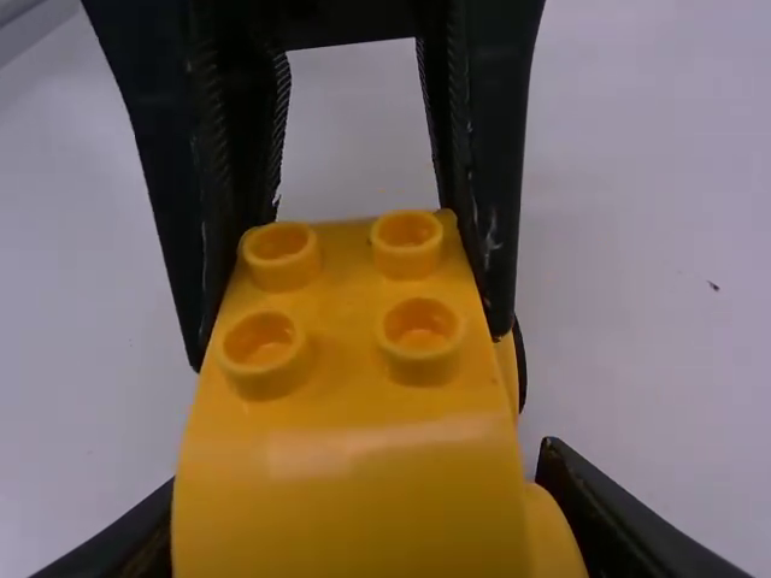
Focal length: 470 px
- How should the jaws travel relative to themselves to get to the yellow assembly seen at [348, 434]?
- left by 0.005 m / up by 0.034 m / back by 0.028 m
